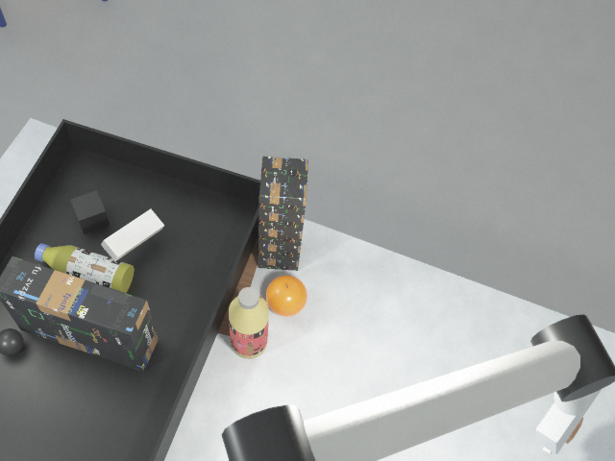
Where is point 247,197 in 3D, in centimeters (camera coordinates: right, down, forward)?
(-10.9, -6.0, 138.0)

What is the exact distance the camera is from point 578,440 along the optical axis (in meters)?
1.211

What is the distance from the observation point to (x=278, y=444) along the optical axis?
2.095ft

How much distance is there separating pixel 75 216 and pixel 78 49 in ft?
5.102

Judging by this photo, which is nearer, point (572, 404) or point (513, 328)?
point (572, 404)

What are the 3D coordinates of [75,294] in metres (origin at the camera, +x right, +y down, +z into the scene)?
(-0.339, 0.093, 1.107)

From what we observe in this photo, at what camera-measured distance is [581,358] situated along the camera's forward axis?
2.866ft

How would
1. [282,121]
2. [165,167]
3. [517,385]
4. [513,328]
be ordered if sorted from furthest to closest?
[282,121], [165,167], [513,328], [517,385]

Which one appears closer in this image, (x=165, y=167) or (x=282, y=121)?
(x=165, y=167)

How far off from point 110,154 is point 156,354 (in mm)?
404

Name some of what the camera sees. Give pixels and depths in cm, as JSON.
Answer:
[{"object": "block", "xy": [133, 234], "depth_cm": 126.9}, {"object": "ball", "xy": [9, 342], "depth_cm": 118.6}, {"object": "box", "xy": [78, 313], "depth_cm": 109.2}]

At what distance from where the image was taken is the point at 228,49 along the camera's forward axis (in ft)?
9.058

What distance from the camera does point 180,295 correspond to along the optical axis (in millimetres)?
1288

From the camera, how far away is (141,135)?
2.544 meters

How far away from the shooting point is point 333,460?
668 mm

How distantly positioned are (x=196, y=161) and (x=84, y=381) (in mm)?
419

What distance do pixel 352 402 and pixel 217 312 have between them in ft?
0.852

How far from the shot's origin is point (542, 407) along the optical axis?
1.234m
